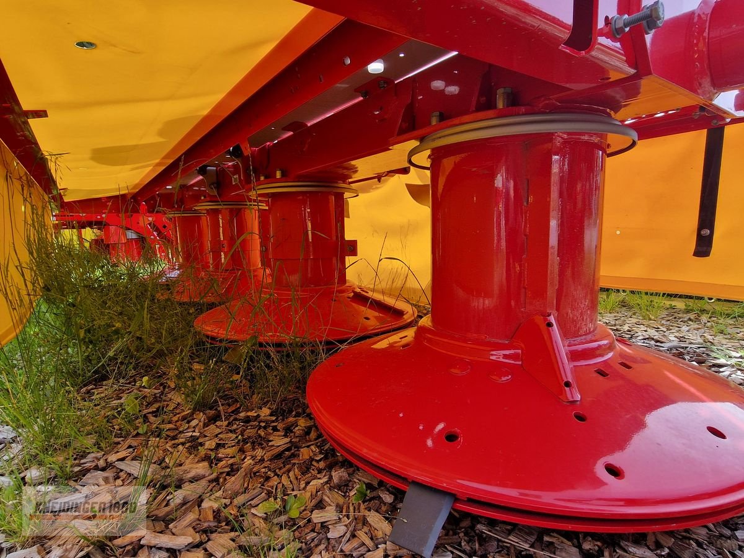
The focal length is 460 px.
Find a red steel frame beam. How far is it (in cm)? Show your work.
Pixel: (283, 94)
Opposite edges: (133, 197), (379, 30)
Size in the image = √((379 − 133)² + (197 − 30)²) = 297 px
Actual size ≈ 110.0 cm
Depth = focal length × actual size / size in the image = 460 × 110.0 / 297 = 170.4 cm
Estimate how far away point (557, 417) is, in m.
1.236
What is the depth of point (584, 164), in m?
1.418
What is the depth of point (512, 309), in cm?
145.6
